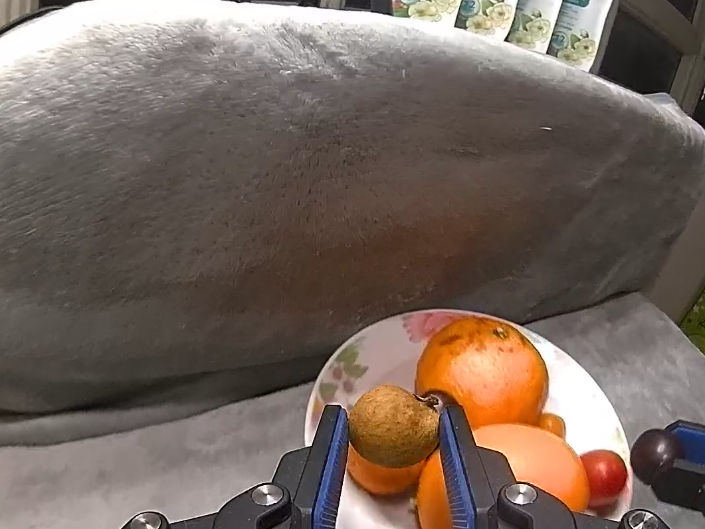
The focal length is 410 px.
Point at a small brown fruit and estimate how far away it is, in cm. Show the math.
Position in the image: (393, 426)
Opposite edges: (393, 385), (393, 467)
Size in pixels = 467 - 385 = 82 px
Actual size: about 2.6 cm
Depth = focal length * actual size / size in pixels = 410 * 2.6 / 82 = 13.0 cm
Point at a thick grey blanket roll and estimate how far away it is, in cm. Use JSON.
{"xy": [141, 211], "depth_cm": 11.7}
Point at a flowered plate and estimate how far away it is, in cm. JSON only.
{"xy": [377, 528], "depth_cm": 15.7}
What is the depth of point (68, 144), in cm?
9.1
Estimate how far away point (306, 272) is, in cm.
17.4
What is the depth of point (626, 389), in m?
0.275
